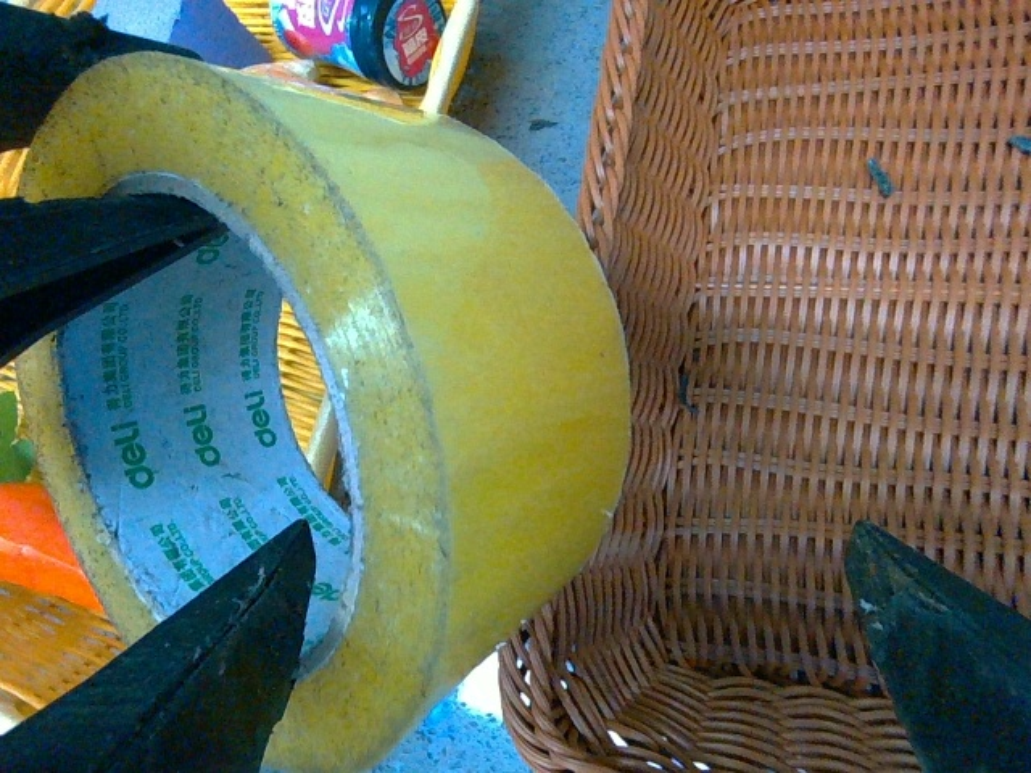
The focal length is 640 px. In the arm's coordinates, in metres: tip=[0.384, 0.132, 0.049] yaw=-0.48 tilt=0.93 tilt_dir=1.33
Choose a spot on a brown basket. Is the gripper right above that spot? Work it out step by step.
Brown basket: pixel (828, 330)
Spot straight below the gripper: (566, 538)
Gap right in the picture ≈ 0.067 m
Gap up in the picture ≈ 0.088 m
Picture right, in the arm's axes = (cos(yaw), sin(yaw)) = (cos(-0.48), sin(-0.48)) = (0.887, -0.462)
Picture up, in the arm's axes = (-sin(yaw), cos(yaw)) = (0.462, 0.887)
Move = gap right · picture right + gap up · picture up = 0.067 · (0.887, -0.462) + 0.088 · (0.462, 0.887) = (0.100, 0.047) m
New position = tip + move = (0.384, 0.132) + (0.100, 0.047) = (0.484, 0.179) m
Distance to move = √(0.100² + 0.047²) = 0.110 m
Lined up (within 0.02 m)? 0.110 ≥ 0.02, so no
